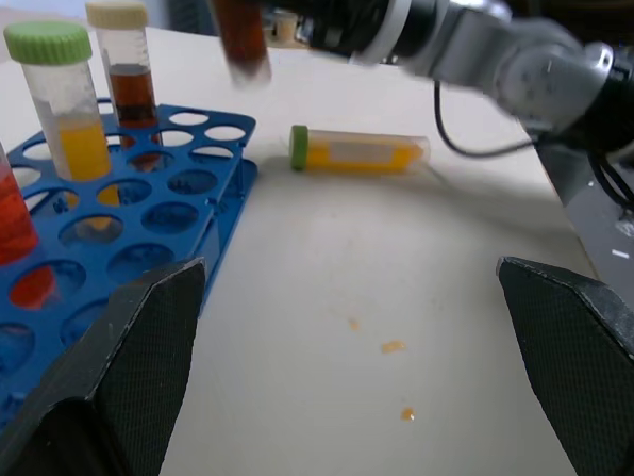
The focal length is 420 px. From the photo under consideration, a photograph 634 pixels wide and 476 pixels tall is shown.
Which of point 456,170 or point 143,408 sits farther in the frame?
point 456,170

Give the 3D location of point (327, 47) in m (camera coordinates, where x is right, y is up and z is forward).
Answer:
(0.007, 0.124, 0.272)

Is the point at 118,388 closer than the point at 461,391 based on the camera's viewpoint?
Yes

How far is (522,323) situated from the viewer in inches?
3.59

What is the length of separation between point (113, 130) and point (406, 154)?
229mm

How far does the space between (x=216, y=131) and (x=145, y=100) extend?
7.8 centimetres

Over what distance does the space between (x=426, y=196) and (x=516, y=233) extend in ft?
0.238

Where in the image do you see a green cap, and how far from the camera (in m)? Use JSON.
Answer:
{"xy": [299, 148], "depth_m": 0.337}

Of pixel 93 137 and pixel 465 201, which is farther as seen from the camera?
pixel 465 201

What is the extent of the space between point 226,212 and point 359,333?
0.411 ft

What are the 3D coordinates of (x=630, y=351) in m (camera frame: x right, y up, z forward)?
(0.046, -0.017, 0.061)

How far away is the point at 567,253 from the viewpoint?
29.4 centimetres

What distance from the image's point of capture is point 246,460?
6.42 inches

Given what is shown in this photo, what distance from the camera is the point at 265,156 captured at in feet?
1.187

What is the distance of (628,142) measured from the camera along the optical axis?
272 millimetres

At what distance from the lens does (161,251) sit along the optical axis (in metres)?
0.194

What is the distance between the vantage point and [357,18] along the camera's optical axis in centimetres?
25.0

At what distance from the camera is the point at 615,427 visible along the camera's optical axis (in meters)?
0.063
